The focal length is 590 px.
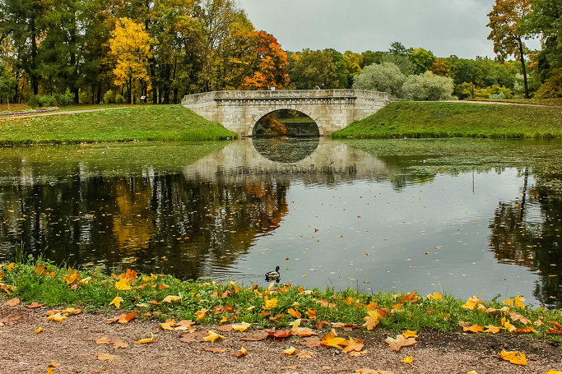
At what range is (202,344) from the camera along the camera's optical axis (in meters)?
5.45

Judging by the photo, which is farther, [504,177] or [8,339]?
[504,177]

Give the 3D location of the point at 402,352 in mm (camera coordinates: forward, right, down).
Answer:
(5292, 1055, 1422)

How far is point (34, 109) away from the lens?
4759 cm

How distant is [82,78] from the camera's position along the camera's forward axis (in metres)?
52.6

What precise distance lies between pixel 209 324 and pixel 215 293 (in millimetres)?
1013

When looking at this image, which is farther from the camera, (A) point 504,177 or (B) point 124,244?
(A) point 504,177

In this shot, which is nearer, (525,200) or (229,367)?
(229,367)

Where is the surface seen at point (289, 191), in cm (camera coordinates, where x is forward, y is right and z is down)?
(1821, 25, 11)

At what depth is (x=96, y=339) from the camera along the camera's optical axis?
5585 millimetres

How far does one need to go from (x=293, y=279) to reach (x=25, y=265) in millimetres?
3887

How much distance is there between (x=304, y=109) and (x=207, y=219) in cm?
3478

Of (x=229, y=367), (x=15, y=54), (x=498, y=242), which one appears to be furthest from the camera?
(x=15, y=54)

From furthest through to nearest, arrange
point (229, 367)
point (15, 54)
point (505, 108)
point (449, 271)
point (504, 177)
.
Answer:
point (15, 54) > point (505, 108) > point (504, 177) > point (449, 271) > point (229, 367)

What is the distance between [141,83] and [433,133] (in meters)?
26.5

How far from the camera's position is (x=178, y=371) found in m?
4.81

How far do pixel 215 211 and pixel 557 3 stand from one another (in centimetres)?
3435

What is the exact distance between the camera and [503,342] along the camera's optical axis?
5464 millimetres

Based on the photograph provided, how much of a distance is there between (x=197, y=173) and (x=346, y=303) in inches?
653

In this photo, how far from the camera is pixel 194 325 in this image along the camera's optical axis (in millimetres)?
5973

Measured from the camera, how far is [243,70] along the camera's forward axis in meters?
56.6

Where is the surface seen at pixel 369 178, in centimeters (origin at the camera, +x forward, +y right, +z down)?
(2042, 302, -30)

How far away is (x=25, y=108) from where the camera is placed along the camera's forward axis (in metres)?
48.9
